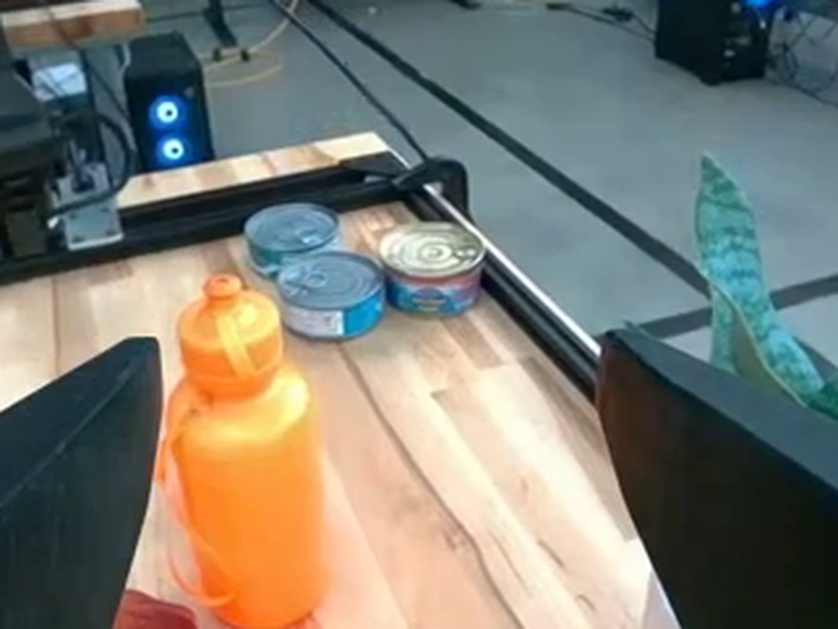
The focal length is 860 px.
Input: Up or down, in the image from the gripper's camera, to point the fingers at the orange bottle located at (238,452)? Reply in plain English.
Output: In the wrist camera frame, the gripper points at the orange bottle located at (238,452) by going down.
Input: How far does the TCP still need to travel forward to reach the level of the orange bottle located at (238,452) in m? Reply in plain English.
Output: For the fingertips to be even with the orange bottle located at (238,452), the arm must advance 0.229 m.
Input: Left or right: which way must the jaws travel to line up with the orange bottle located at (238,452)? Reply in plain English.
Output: To bring the tool in line with the orange bottle located at (238,452), nudge it left.
